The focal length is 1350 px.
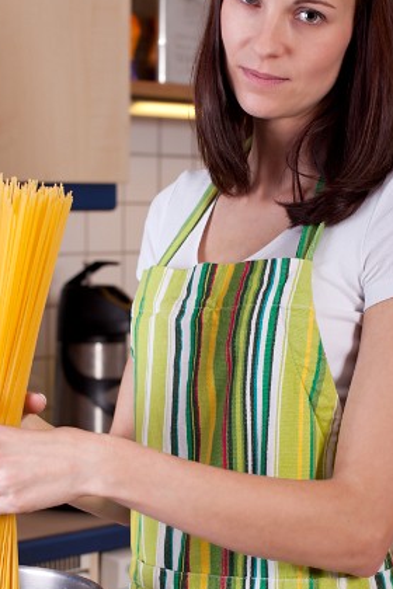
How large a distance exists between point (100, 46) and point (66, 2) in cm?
10

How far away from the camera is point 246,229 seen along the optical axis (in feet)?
4.60

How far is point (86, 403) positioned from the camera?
94.9 inches

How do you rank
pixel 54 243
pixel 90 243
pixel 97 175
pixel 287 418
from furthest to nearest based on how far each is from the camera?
pixel 90 243 > pixel 97 175 > pixel 287 418 > pixel 54 243

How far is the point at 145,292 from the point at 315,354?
0.71 feet

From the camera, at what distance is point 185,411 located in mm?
1343

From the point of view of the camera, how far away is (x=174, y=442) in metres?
1.36

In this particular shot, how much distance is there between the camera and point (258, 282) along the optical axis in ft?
4.31

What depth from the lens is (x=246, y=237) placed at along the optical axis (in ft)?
4.57

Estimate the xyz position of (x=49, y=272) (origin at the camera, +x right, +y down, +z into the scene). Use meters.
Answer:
(-0.11, -0.02, 0.97)

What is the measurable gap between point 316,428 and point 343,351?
78 mm

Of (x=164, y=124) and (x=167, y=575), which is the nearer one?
(x=167, y=575)

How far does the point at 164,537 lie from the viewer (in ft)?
4.28

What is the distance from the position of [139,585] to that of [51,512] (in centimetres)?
95

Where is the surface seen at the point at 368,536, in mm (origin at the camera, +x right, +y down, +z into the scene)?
(144, 202, 1119)

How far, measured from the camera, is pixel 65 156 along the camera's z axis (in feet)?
7.72

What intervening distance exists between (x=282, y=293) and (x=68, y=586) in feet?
1.30

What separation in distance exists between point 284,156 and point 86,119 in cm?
102

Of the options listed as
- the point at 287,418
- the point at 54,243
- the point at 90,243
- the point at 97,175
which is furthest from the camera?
the point at 90,243

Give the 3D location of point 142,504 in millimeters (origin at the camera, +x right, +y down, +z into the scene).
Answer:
(-41, 159, 1015)

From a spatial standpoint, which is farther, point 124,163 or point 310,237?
point 124,163

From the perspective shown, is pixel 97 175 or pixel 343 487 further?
pixel 97 175

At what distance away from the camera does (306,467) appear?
126 cm
